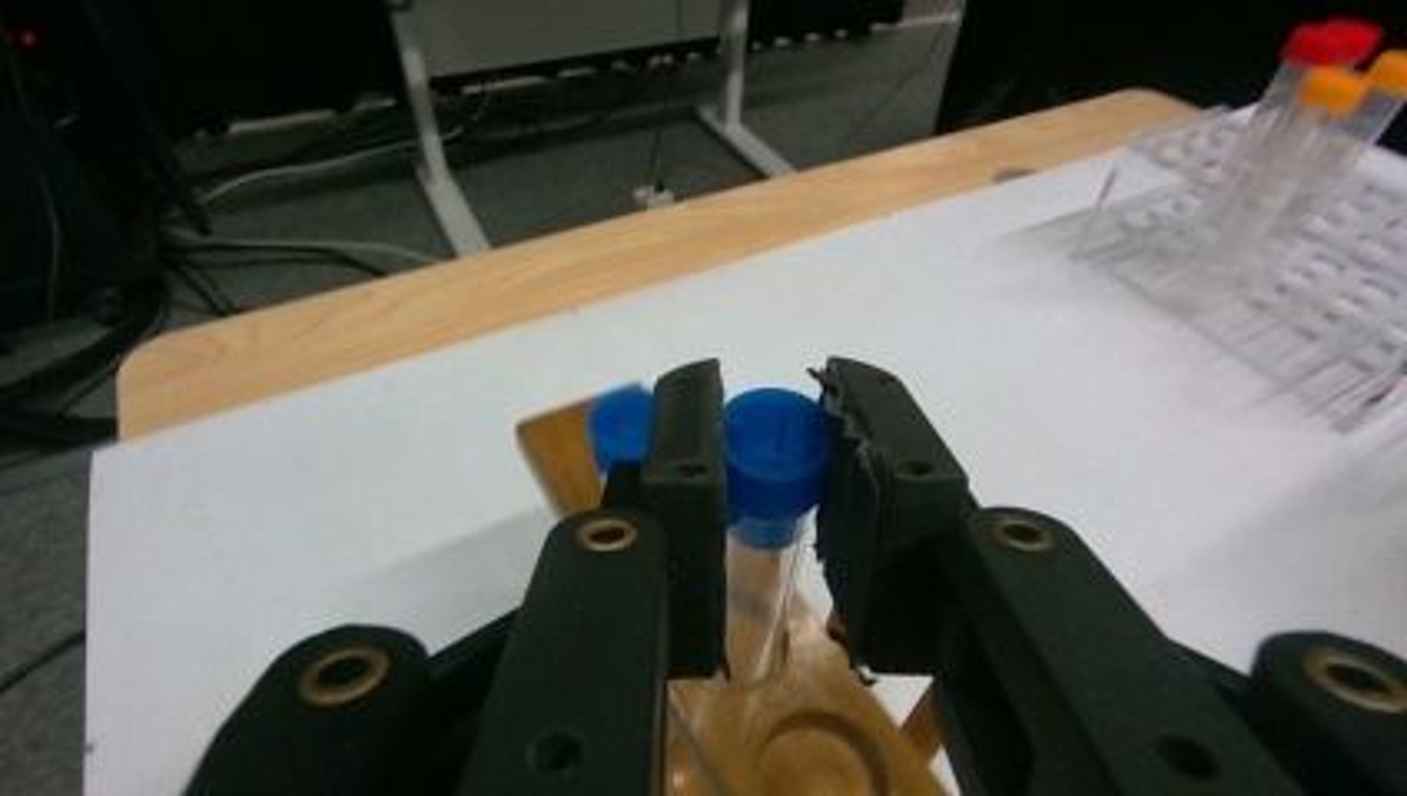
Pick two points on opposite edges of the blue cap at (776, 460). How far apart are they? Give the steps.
Actual size ≈ 2.1 cm
Edge pixels: (776, 389), (776, 545)
Apparent size = 545 − 389 = 156 px
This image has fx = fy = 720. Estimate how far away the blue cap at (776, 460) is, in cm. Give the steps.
Distance from the camera = focal length × actual size ÷ apparent size = 720 × 2.1 ÷ 156 = 9.7 cm
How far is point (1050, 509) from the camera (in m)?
0.278
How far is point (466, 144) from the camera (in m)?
1.812
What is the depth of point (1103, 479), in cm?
29.1
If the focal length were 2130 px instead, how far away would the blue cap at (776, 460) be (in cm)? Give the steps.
Distance from the camera = focal length × actual size ÷ apparent size = 2130 × 2.1 ÷ 156 = 28.7 cm
